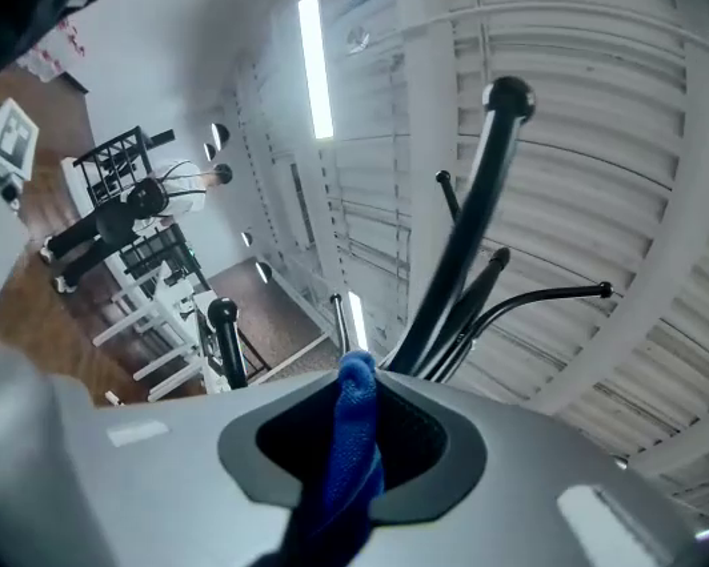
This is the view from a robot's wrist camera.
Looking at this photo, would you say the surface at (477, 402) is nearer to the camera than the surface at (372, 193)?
yes

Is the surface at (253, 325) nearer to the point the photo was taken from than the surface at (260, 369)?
no

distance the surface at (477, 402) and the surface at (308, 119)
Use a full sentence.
The estimated distance from the surface at (308, 119) to the surface at (477, 402) is 3.04 metres.

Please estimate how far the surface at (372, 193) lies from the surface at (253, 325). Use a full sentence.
The estimated distance from the surface at (253, 325) to the surface at (372, 193) is 4.33 metres.

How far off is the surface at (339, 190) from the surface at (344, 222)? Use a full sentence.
Measured in 3D, the distance from the surface at (344, 222) to the surface at (339, 190) is 0.47 metres.

